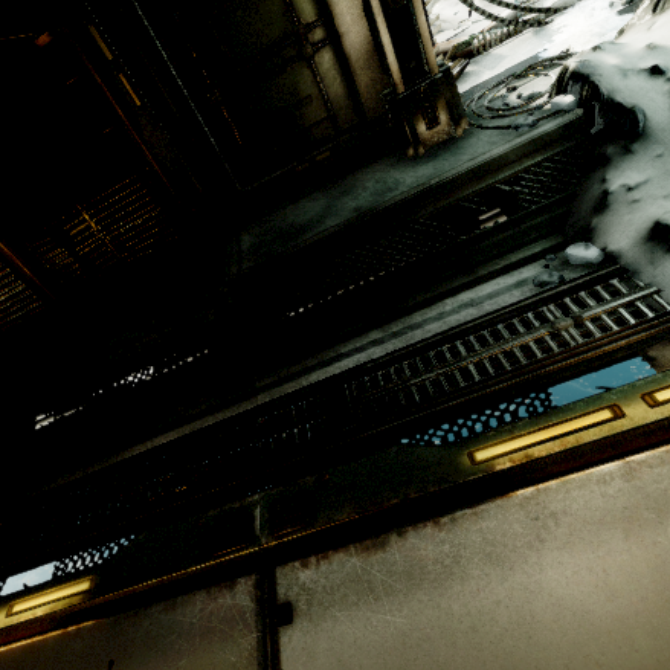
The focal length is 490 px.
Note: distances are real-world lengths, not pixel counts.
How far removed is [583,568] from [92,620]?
7.96ft

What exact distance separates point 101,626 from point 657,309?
3293 millimetres

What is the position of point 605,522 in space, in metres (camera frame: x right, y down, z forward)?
(1.02, 0.73, 1.98)

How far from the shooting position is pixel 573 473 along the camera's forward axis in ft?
7.09

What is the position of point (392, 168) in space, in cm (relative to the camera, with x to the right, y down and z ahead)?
(40, -123, 384)

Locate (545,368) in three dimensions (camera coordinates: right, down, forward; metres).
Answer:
(1.01, 0.18, 2.56)

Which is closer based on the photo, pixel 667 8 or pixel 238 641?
pixel 238 641

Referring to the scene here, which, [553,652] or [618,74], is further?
[618,74]

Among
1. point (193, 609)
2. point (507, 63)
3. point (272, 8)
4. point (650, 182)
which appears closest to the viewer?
point (193, 609)

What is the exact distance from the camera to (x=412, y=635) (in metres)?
1.90

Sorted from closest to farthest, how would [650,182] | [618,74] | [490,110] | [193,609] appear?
[193,609] → [650,182] → [618,74] → [490,110]

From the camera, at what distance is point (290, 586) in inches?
86.9

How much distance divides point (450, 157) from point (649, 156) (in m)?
1.12

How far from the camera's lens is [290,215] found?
13.1ft

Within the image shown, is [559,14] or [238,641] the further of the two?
[559,14]

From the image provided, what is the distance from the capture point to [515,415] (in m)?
2.54

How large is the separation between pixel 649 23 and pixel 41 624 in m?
5.19

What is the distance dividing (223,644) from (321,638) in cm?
49

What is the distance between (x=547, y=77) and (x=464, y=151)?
914 millimetres

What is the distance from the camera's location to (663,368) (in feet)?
7.91

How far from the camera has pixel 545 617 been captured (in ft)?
5.94

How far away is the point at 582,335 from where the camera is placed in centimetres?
267

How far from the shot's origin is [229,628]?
7.09 ft
